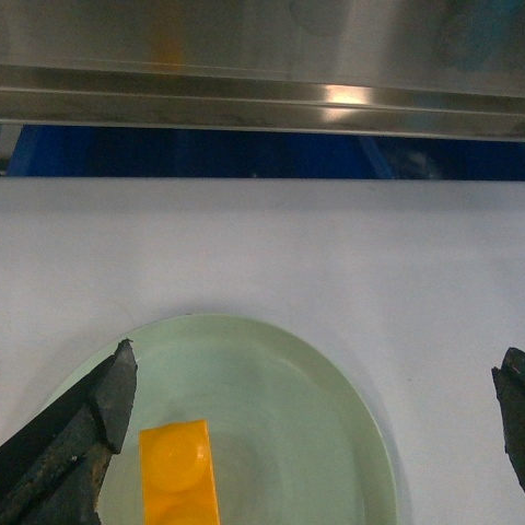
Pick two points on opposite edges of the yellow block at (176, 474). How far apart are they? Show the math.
Physical span ≈ 2.7 cm
Opposite edges: (142, 477), (212, 472)
Span in the image = √((212 - 142)² + (477 - 472)²) = 70 px
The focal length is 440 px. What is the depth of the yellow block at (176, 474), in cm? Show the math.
Distance = focal length · physical span / span in the image = 440 · 2.7 / 70 = 17.0 cm
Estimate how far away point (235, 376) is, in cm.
24.9
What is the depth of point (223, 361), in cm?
25.1
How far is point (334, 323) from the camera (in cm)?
28.4
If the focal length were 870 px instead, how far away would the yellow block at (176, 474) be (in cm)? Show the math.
Distance = focal length · physical span / span in the image = 870 · 2.7 / 70 = 33.6 cm
